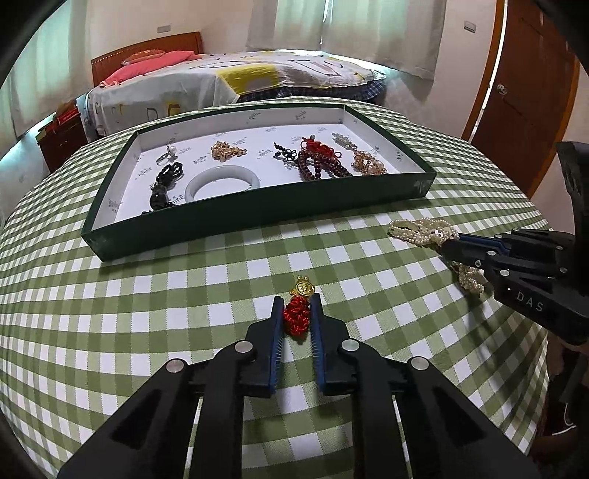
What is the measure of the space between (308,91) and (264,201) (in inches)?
31.19

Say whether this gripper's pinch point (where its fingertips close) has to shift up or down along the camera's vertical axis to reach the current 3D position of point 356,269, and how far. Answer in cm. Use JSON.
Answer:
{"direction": "up", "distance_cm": 1.9}

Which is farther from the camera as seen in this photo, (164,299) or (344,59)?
(344,59)

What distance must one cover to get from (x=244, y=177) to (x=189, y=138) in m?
0.152

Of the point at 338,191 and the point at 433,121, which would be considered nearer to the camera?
the point at 338,191

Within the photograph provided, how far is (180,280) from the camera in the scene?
0.449ft

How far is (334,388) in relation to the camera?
0.202ft

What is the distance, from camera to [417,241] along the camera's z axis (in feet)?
0.580

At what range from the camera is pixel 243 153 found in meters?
0.241

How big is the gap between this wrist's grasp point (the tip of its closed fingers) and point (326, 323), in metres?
0.042

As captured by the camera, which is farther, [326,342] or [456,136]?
[456,136]

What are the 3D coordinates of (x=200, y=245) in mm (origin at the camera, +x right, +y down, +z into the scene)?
(-72, 0, 157)

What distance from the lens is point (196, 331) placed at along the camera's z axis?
117 millimetres

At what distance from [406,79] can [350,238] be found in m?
1.748

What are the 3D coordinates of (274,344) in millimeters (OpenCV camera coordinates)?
(-9, 36, 78)

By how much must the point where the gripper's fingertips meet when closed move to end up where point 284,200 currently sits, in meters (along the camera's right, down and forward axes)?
(-0.009, -0.068, 0.031)

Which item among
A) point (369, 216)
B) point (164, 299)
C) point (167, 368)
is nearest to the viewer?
point (167, 368)

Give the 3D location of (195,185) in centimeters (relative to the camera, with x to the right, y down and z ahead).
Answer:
(-9.6, -5.7, 19.2)

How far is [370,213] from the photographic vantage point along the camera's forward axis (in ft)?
0.642

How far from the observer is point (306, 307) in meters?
0.123

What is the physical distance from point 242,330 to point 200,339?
26 millimetres

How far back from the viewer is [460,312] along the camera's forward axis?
13.6 cm

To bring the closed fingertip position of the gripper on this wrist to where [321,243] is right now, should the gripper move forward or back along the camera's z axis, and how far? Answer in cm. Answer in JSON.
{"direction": "forward", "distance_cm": 3.7}

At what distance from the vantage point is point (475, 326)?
128mm

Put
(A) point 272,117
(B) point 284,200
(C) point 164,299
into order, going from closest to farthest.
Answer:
(C) point 164,299, (B) point 284,200, (A) point 272,117

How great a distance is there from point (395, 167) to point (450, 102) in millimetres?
1592

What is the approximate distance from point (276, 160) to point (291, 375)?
20.9cm
